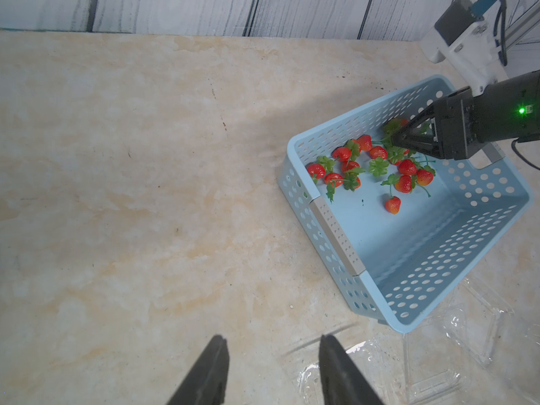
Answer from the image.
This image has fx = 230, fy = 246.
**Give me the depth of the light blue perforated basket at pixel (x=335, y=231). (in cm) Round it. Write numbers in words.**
Twenty-two centimetres

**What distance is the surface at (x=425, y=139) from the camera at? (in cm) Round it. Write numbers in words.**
Twenty-nine centimetres

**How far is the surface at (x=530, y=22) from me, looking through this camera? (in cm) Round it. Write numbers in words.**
Fifty-five centimetres

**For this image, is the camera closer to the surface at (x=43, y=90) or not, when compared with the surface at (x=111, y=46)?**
Yep

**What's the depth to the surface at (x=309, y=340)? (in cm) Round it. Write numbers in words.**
Twenty-six centimetres

